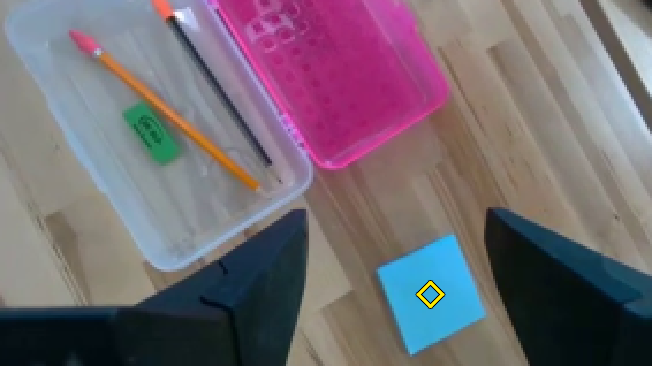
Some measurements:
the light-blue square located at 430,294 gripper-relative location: 4.8 centimetres right, 17.6 centimetres down and 18.4 centimetres forward
